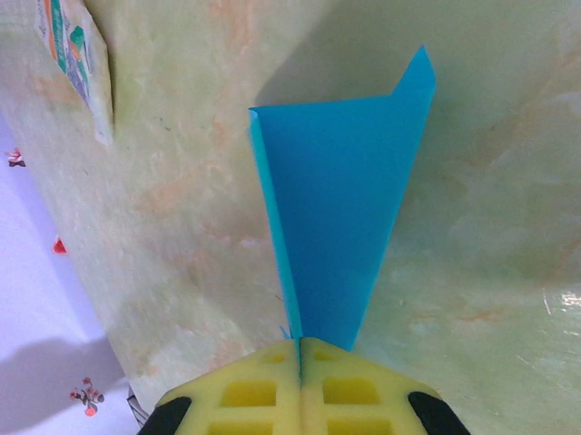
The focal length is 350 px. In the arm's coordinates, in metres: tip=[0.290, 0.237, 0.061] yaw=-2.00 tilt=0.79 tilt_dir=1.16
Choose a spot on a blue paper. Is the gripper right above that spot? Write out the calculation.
Blue paper: at (336, 160)
Spot straight below the gripper: (397, 278)
Error right in the picture ≈ -0.021 m
Error up in the picture ≈ 0.040 m
Picture right, in the arm's axes = (cos(yaw), sin(yaw)) = (cos(-2.00), sin(-2.00)) = (-0.416, -0.909)
Picture up, in the arm's axes = (-sin(yaw), cos(yaw)) = (0.909, -0.416)
Move = error right × picture right + error up × picture up = -0.021 × (-0.416, -0.909) + 0.040 × (0.909, -0.416) = (0.045, 0.002) m
New position = tip + move = (0.290, 0.237) + (0.045, 0.002) = (0.335, 0.239) m
Length of the move = √(0.045² + 0.002²) = 0.045 m
Lined up (within 0.02 m)? 0.045 ≥ 0.02, so no
